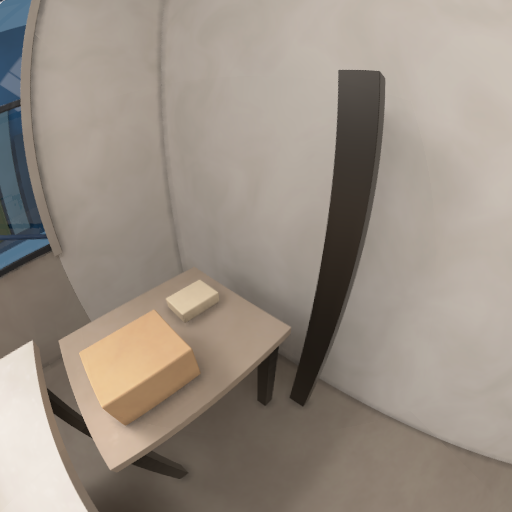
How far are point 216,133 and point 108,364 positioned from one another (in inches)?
41.91

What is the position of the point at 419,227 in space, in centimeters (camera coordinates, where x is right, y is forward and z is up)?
(51.2, 58.7, 8.9)

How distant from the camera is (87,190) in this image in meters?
1.090

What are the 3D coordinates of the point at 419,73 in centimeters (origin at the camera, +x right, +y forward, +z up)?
(46.1, 37.9, 51.5)

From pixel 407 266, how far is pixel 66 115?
5.868 feet

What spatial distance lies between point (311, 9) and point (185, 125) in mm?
928

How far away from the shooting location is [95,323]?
0.773m

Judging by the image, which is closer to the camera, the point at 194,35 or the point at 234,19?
the point at 234,19

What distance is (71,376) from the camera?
54.2 centimetres

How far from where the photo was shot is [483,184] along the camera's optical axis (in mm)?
390

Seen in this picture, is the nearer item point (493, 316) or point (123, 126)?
point (493, 316)

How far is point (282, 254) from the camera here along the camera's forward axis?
104.6 centimetres

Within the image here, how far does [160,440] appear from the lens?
0.442m

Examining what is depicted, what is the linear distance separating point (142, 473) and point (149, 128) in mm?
2022

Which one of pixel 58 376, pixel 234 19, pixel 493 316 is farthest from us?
pixel 58 376

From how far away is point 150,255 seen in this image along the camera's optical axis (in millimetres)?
1618

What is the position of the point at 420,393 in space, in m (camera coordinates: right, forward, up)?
(0.787, 0.756, -0.658)

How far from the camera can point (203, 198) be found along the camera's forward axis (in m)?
1.295

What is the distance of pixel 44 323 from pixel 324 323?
173.3 centimetres

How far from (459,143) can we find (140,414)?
46.07 inches

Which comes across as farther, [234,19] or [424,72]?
[234,19]

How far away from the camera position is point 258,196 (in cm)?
100.3

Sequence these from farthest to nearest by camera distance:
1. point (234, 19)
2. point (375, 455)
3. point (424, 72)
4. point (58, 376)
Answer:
point (58, 376)
point (375, 455)
point (234, 19)
point (424, 72)
